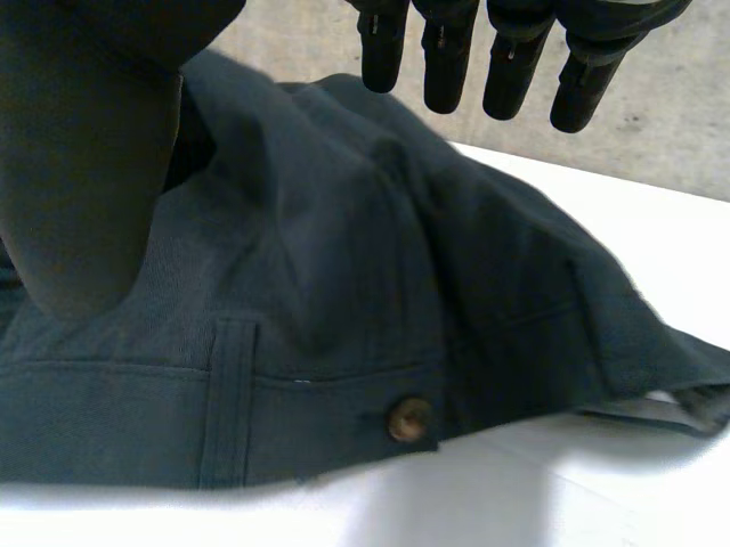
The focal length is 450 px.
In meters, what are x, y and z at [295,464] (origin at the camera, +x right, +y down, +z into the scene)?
(-0.024, 0.073, 0.167)

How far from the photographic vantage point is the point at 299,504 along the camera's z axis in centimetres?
16.4

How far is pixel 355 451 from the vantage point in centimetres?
17.3

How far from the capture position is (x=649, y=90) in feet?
1.82

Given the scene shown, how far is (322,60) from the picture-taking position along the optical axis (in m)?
0.77

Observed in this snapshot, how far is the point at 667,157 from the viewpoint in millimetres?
571

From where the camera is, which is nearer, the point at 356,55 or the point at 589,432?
the point at 589,432

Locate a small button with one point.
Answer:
[410, 418]

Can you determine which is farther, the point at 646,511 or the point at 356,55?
the point at 356,55

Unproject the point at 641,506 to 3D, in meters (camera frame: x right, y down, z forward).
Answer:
(0.108, 0.091, 0.171)

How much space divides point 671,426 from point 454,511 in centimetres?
11.6

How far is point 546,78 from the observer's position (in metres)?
0.61

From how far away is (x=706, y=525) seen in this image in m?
0.17

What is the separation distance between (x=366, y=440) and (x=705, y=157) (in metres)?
0.60

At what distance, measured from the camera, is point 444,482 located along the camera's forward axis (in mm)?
174

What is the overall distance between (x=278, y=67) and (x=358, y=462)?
79.8cm

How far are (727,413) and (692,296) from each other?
0.14 metres

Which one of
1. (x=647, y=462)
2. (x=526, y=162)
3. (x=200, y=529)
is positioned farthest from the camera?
(x=526, y=162)
